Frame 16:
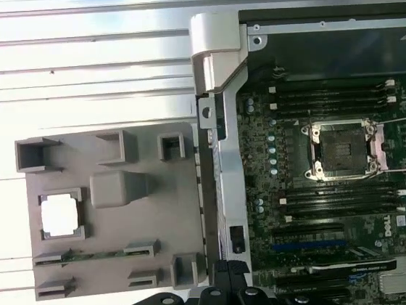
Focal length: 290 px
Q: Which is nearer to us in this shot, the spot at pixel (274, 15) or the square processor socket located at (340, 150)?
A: spot at pixel (274, 15)
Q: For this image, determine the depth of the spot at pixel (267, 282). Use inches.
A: 13.6
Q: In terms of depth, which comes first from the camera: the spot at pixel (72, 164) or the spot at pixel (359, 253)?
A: spot at pixel (359, 253)
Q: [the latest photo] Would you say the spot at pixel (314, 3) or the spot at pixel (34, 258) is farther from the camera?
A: spot at pixel (314, 3)
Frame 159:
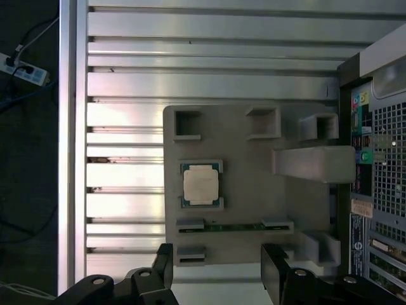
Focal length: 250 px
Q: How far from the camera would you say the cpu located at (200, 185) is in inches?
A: 12.2
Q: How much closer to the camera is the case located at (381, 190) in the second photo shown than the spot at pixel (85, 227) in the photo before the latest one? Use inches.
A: 3.5
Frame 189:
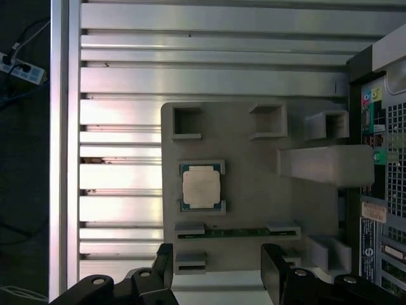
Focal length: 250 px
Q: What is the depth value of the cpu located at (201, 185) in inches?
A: 11.4
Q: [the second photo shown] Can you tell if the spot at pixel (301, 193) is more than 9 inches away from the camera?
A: Yes.
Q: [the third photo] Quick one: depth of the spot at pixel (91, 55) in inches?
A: 12.1
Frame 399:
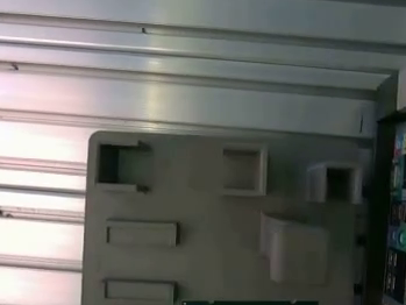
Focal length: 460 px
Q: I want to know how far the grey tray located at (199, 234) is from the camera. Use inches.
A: 14.3
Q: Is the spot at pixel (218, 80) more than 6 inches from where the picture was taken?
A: Yes.
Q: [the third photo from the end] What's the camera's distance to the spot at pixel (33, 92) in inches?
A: 43.4
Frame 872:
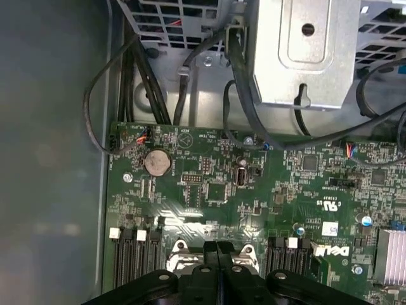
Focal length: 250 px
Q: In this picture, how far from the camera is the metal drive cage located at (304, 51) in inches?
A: 4.7
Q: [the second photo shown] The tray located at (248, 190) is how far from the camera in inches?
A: 12.9
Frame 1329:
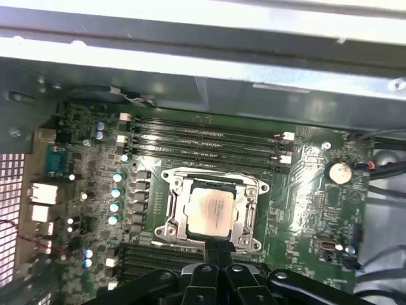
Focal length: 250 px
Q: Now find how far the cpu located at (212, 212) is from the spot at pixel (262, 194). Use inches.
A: 2.0
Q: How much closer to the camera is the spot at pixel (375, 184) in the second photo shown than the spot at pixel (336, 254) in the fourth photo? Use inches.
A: 3.2
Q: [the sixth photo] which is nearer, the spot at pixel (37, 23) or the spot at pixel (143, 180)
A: spot at pixel (37, 23)
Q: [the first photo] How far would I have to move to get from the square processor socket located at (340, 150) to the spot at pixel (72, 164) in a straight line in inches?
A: 13.4
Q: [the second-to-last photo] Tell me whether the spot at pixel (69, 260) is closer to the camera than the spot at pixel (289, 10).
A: No.
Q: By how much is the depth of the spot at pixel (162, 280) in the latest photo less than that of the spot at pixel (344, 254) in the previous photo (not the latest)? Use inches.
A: 4.2
